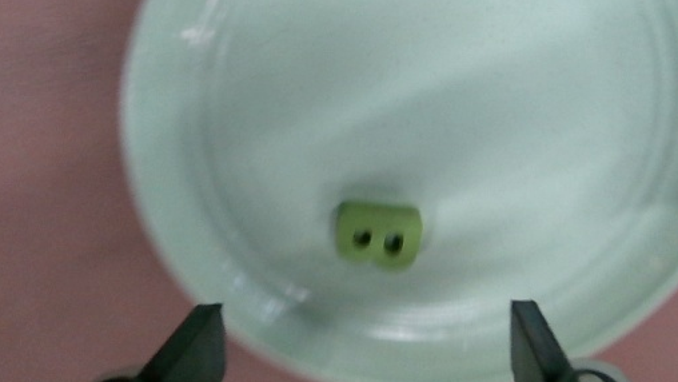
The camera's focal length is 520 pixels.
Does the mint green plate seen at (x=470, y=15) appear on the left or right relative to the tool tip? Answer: right
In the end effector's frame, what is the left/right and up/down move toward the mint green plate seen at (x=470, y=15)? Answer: Right by 34mm, then up by 94mm.
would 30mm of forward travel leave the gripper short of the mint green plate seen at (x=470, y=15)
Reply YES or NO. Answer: NO.
